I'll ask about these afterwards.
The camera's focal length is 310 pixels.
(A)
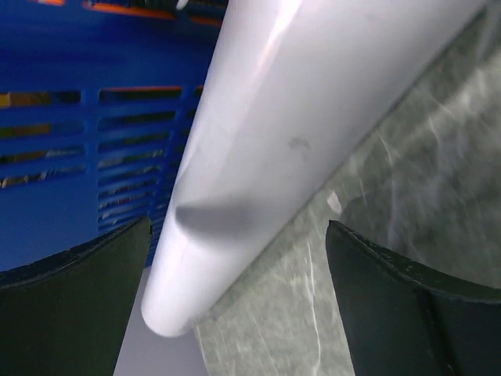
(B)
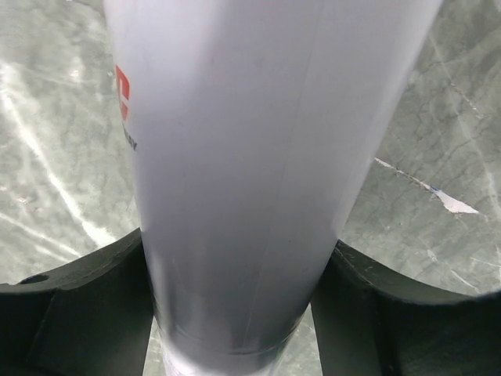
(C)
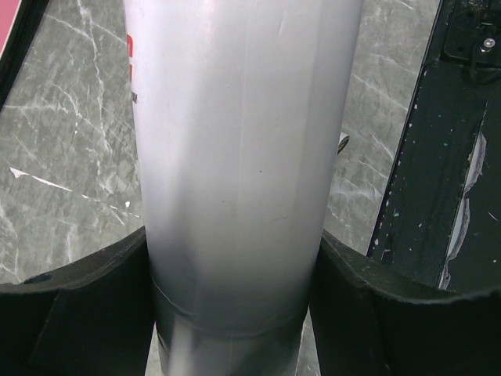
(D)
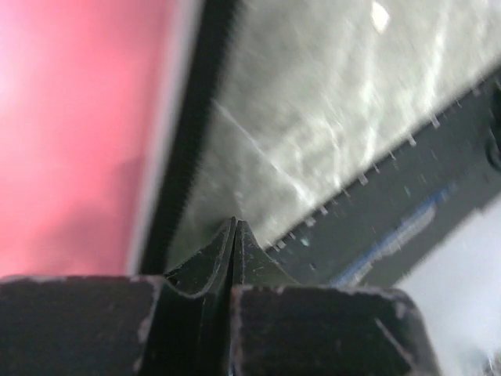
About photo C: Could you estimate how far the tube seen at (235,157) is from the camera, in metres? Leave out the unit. 0.072
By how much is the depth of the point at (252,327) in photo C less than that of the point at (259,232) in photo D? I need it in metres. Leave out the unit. 0.070
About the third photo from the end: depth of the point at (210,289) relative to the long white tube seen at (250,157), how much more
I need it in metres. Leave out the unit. 0.024
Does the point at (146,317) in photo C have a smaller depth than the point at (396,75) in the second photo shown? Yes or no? no
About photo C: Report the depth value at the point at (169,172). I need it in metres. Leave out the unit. 0.078
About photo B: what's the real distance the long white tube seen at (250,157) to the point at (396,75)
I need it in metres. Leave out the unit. 0.031
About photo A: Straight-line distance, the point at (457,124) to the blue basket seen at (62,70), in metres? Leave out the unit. 0.135
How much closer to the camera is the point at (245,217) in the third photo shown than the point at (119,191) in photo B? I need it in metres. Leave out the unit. 0.073
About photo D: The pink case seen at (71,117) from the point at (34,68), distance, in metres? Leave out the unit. 0.018
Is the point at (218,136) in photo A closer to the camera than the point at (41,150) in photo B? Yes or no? yes
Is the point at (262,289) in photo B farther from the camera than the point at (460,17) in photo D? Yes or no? no
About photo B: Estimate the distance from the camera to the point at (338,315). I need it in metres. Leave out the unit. 0.091
